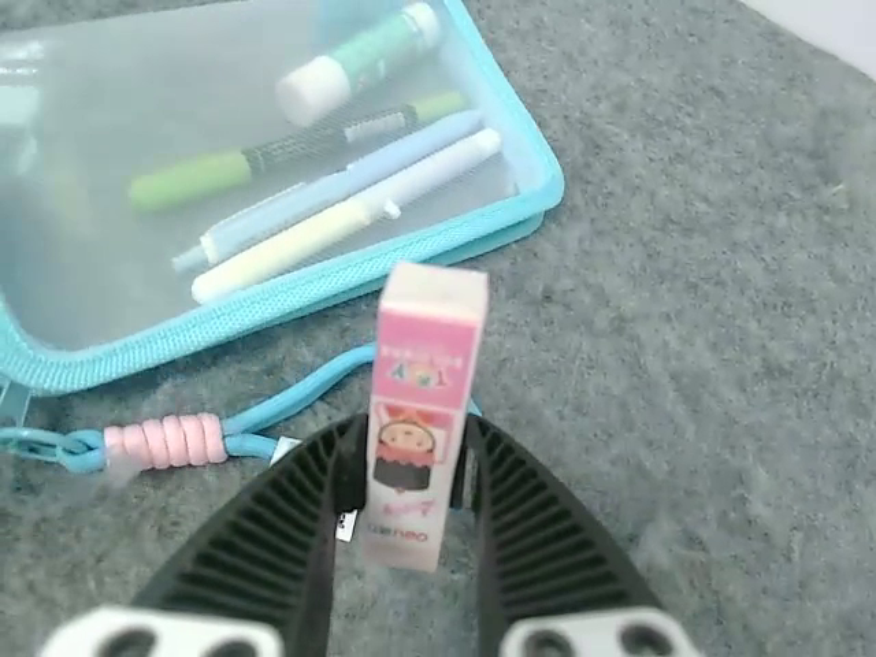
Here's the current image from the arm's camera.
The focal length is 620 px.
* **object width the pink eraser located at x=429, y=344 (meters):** 0.017
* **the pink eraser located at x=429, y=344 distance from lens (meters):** 0.103
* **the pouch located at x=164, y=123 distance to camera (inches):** 9.1
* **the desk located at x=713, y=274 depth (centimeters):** 27.7
